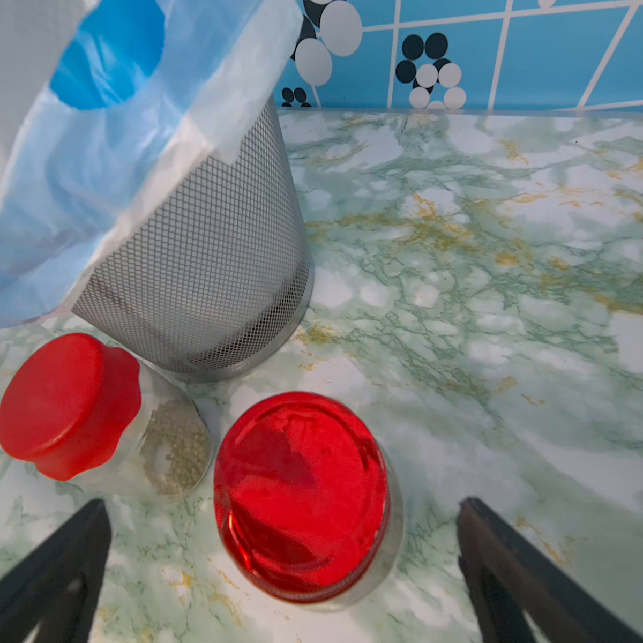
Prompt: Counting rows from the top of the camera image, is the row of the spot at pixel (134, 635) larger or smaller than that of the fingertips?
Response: The row number is larger for the spot at pixel (134, 635).

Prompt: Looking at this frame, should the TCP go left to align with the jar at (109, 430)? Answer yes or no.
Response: Yes.

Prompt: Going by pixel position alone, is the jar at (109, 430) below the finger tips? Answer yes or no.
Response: No.

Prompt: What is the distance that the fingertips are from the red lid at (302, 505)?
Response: About 1.3 inches from the red lid at (302, 505).

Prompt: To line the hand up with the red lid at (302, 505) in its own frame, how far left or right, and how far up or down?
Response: You'd move 0.4 inches to the right and 0.9 inches down.

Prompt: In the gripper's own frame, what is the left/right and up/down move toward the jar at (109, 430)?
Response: The alignment correction needed for the jar at (109, 430) in the tool frame is 3.4 inches to the left and 1.8 inches down.

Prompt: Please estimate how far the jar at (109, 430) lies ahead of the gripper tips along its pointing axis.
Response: Close to 3.1 inches.

